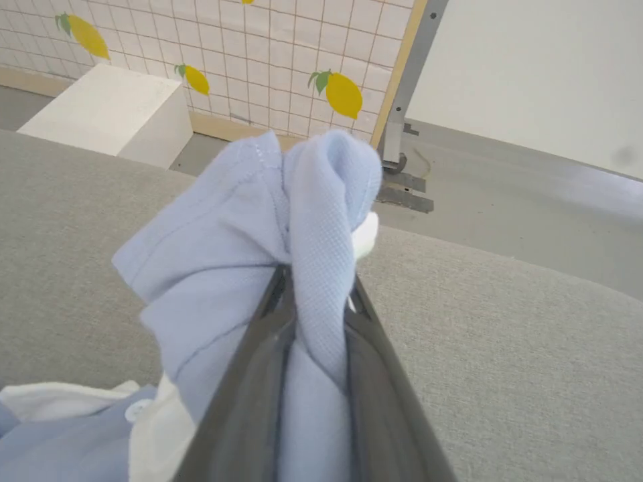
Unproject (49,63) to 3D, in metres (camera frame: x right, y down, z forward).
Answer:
(-0.694, -0.453, 0.777)

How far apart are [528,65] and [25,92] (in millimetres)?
1322

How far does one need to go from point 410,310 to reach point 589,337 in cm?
15.2

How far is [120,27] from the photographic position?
2.181 feet

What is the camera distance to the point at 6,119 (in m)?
0.813

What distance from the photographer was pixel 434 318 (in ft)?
0.837

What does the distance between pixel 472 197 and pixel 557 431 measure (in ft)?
2.422

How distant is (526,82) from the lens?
0.769 meters

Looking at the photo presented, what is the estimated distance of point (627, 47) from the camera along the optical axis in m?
0.669

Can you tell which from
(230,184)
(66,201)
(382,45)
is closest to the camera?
(230,184)

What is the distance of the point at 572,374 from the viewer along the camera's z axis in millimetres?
249

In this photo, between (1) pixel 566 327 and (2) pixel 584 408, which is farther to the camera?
(1) pixel 566 327

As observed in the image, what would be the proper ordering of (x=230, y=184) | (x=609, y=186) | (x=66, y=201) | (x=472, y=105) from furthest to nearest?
1. (x=609, y=186)
2. (x=472, y=105)
3. (x=66, y=201)
4. (x=230, y=184)

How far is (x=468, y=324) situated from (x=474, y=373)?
0.123ft

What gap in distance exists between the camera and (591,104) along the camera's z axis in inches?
30.53

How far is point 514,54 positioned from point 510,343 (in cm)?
73.4

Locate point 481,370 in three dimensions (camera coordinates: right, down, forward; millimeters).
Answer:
(112, 91, 236)

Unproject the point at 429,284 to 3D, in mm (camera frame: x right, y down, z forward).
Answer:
(88, 36, 275)

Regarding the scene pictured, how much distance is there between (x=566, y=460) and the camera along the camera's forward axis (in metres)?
0.212

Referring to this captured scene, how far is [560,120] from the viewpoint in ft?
2.698

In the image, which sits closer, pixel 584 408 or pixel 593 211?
pixel 584 408

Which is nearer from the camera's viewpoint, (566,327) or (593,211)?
(566,327)

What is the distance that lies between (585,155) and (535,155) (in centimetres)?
13.9
